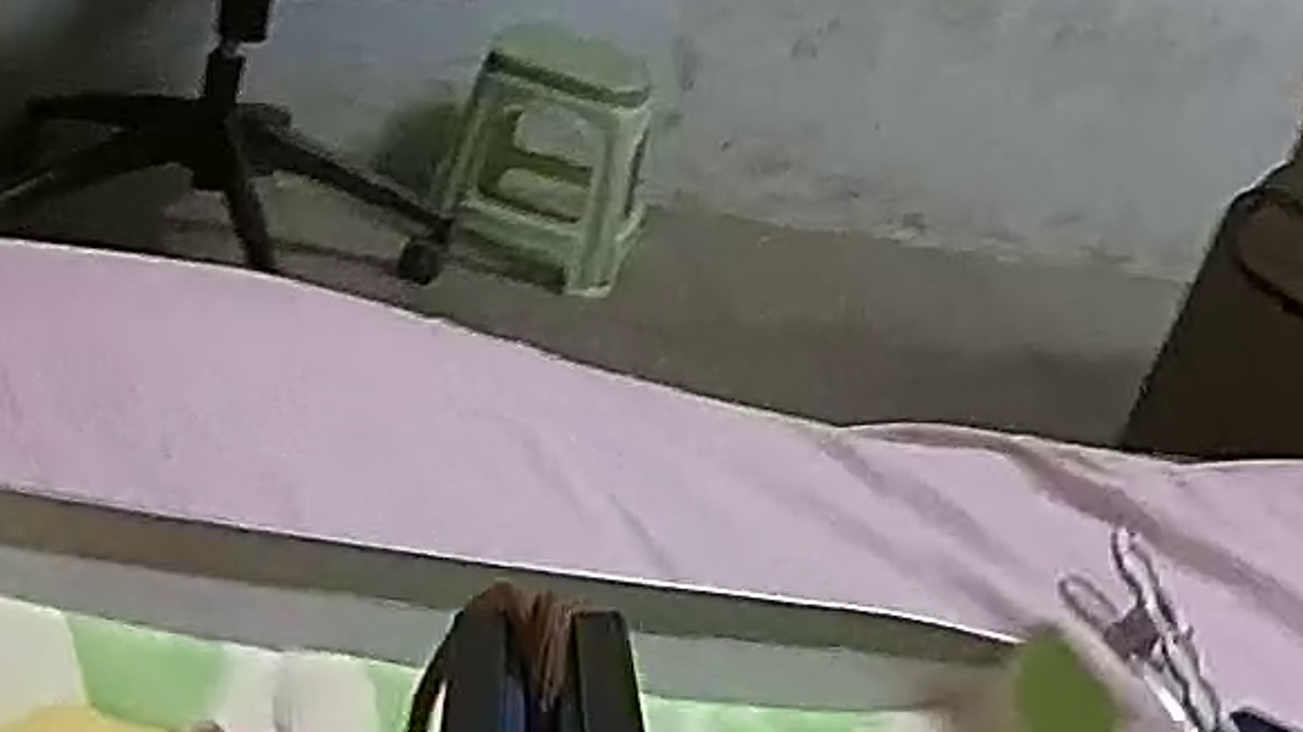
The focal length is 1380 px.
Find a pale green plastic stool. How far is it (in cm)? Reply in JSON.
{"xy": [558, 110], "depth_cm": 192.2}
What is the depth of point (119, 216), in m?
1.76
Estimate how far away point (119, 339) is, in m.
0.45
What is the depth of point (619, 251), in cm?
200.0
